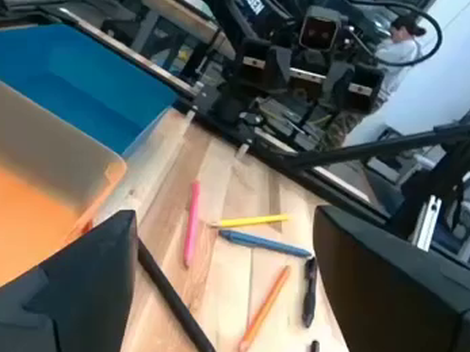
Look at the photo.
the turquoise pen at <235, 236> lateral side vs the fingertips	Right
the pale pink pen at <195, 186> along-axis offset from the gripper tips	377 mm
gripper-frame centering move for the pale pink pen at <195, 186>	Right by 3 mm and down by 161 mm
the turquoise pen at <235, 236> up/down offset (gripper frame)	Down by 190 mm
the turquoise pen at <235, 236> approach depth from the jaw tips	312 mm
